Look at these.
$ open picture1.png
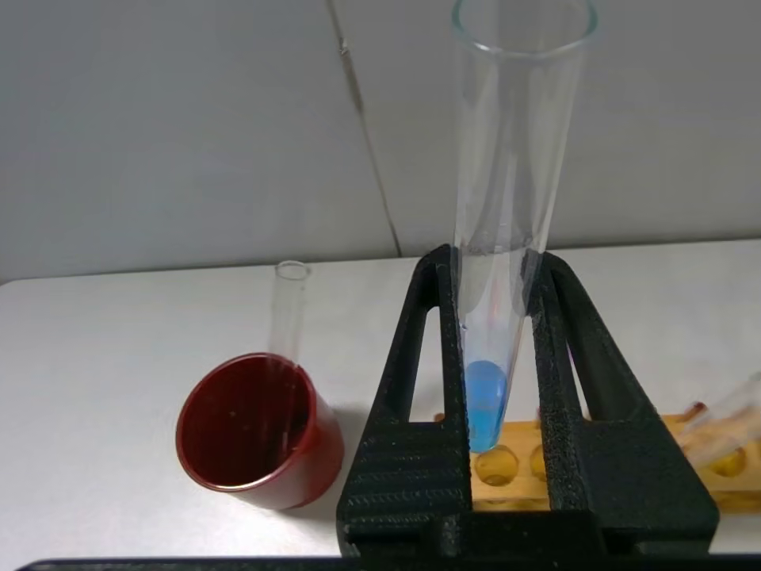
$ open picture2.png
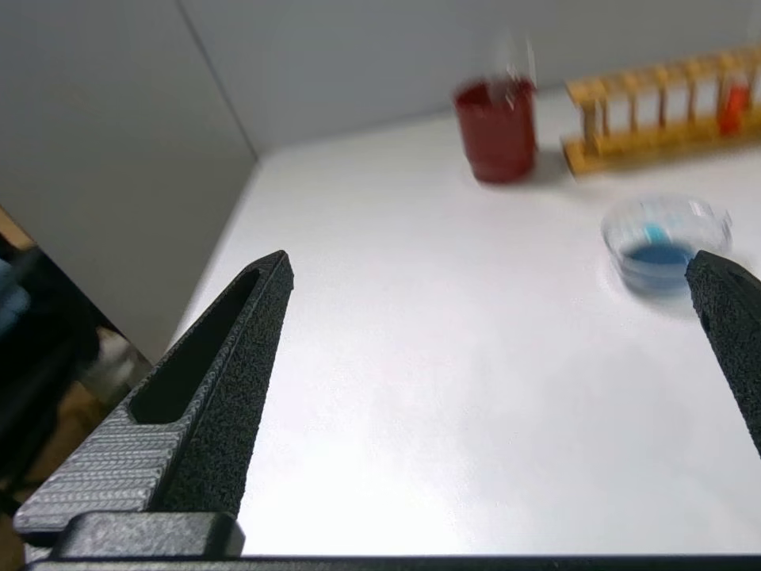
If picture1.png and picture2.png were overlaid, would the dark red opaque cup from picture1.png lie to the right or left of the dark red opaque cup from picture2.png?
left
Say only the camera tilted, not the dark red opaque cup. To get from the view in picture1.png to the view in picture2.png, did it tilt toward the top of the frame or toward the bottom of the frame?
toward the bottom of the frame
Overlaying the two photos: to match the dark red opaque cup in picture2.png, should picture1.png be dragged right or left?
right
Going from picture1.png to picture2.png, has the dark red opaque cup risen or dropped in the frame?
risen
